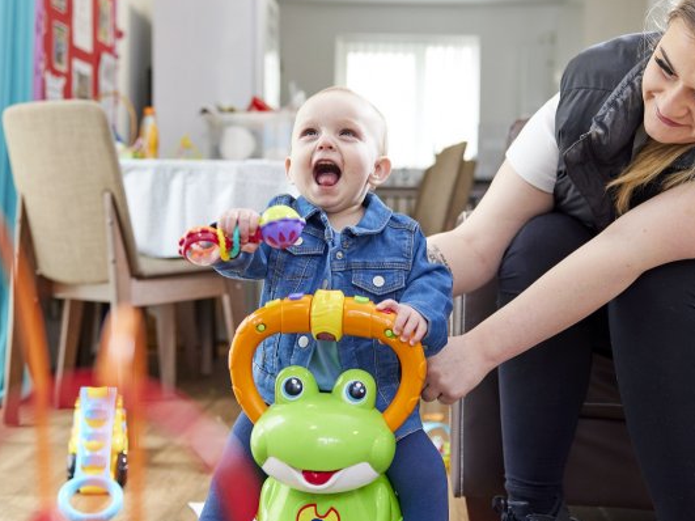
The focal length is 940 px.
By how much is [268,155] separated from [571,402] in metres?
2.28

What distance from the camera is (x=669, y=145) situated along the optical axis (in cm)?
110

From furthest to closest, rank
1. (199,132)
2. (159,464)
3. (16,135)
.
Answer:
(199,132)
(16,135)
(159,464)

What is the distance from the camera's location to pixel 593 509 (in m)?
1.63

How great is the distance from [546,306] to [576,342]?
165mm

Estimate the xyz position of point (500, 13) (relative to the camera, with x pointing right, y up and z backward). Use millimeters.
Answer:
(1263, 2035, -7681)

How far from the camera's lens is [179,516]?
1526 millimetres

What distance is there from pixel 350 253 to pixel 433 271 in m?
0.10

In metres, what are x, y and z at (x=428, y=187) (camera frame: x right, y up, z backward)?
(0.30, 0.27, -3.46)

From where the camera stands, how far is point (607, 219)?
116 centimetres

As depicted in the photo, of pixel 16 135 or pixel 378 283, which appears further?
pixel 16 135

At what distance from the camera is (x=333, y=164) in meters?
1.07

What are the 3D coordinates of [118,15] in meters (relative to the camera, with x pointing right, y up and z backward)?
(-1.06, 1.14, -4.33)

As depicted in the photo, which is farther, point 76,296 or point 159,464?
point 76,296

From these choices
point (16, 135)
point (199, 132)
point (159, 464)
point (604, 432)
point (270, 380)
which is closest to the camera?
point (270, 380)

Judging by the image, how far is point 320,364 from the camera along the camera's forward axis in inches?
40.4

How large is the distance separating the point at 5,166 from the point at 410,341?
2.25m

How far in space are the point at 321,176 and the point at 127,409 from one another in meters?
1.34

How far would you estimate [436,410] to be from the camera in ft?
8.84

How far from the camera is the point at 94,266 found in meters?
2.32

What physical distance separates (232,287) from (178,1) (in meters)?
2.61

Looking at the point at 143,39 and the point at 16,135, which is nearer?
the point at 16,135

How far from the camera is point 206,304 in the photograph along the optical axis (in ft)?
10.5
